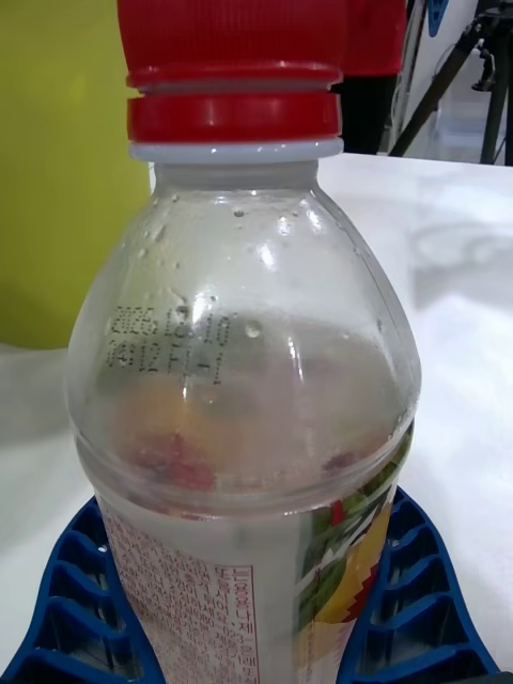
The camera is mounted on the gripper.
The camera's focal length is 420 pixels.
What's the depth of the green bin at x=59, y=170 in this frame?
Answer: Close to 252 millimeters.
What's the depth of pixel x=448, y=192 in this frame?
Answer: Close to 556 millimeters.
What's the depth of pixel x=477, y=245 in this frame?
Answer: Close to 450 millimeters.
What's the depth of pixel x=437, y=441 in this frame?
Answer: Close to 262 millimeters.
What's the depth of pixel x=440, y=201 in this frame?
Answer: Close to 535 millimeters.
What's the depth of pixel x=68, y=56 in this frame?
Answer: Close to 221 millimeters.
